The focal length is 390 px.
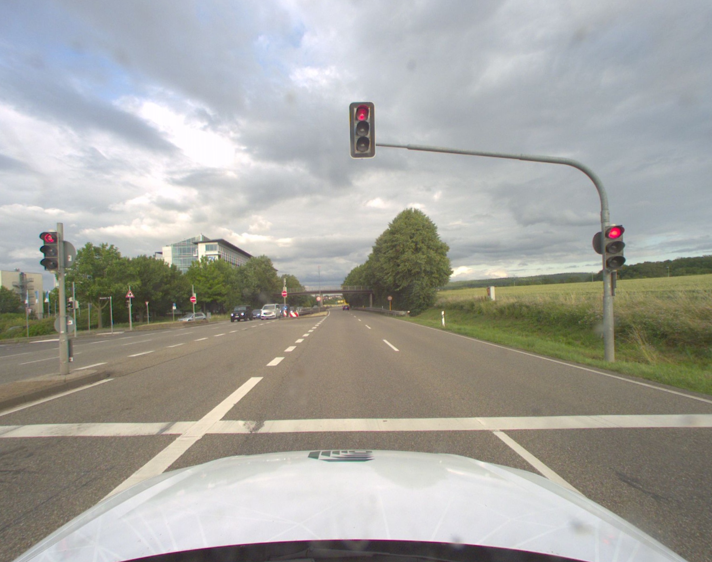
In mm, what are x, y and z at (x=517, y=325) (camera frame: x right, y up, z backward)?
(8924, -2474, -22177)

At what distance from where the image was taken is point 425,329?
2257 cm

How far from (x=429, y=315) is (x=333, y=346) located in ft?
97.3

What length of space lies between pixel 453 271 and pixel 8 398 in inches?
1813

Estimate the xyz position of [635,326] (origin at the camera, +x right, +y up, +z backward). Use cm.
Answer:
(927, -152, -1351)

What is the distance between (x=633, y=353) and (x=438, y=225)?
43.3m

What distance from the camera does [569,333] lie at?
1701cm

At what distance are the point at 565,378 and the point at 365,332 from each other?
13.6 metres

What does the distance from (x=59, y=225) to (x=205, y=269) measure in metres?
74.4

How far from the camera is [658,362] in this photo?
10.1 meters

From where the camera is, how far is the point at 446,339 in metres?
16.6

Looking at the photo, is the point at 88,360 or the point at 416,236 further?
the point at 416,236

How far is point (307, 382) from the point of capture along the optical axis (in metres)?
7.58

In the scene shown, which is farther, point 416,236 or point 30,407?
point 416,236

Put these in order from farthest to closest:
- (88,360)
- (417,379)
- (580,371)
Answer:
(88,360) → (580,371) → (417,379)

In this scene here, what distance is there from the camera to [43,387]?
22.2ft

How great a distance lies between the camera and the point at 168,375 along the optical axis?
8.62m

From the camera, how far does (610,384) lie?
719cm

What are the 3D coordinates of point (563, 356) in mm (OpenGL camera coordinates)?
(5491, -2005, -10662)

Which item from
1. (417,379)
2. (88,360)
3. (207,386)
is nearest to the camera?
(207,386)

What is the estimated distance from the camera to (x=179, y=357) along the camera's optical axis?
1172 centimetres

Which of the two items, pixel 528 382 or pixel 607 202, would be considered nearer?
pixel 528 382

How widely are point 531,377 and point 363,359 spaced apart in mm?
4243
